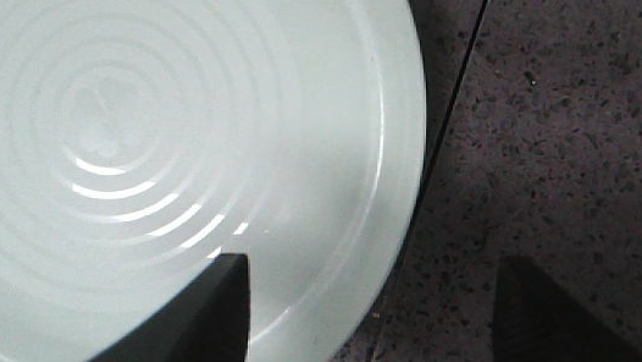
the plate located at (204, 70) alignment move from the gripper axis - left: 5.0 cm, then up: 2.8 cm
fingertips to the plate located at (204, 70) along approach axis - 7.4 cm
